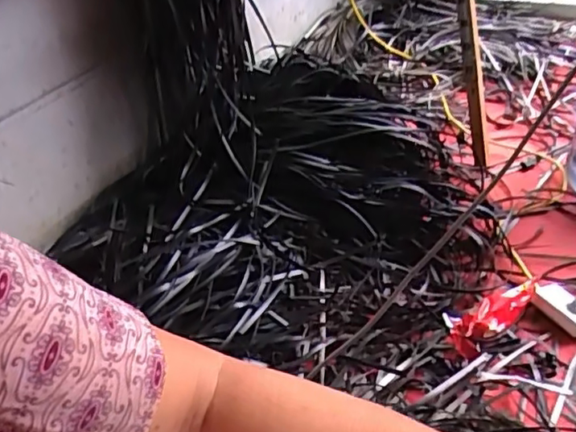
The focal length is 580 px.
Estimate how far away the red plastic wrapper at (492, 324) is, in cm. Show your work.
Edge pixels: (454, 348), (534, 279)
Physical size ≈ 18.0 cm
Size in pixels = √((534 − 454)² + (348 − 279)²) = 106 px
Depth = focal length × physical size ÷ size in pixels = 580 × 18.0 ÷ 106 = 98.5 cm
